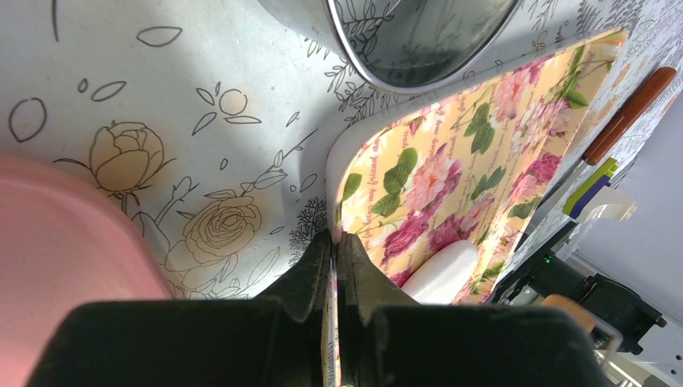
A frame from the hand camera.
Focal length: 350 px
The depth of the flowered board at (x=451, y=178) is 19.3cm.
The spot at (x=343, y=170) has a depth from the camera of 11.8cm.
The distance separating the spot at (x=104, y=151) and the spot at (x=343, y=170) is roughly 6.7cm.
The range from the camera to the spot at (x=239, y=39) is 8.5cm.
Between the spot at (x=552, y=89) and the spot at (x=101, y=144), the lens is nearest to the spot at (x=101, y=144).
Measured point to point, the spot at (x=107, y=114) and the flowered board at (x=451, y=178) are 16.3cm apart.
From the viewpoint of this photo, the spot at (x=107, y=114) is 7.6cm away.
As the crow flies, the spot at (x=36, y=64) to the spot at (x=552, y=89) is 25.0cm.
